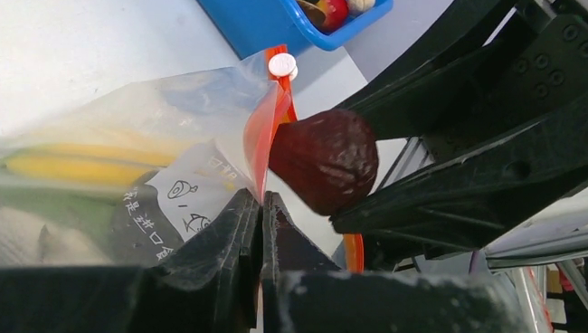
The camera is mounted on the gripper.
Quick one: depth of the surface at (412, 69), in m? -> Approx. 0.193 metres.
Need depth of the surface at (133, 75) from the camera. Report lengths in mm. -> Approx. 398 millimetres.
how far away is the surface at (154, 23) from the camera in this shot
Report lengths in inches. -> Approx. 17.4 inches.
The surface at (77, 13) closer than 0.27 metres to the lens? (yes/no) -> No.
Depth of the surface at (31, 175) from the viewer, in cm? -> Approx. 27.4 centimetres.
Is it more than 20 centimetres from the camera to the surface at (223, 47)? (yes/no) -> Yes.
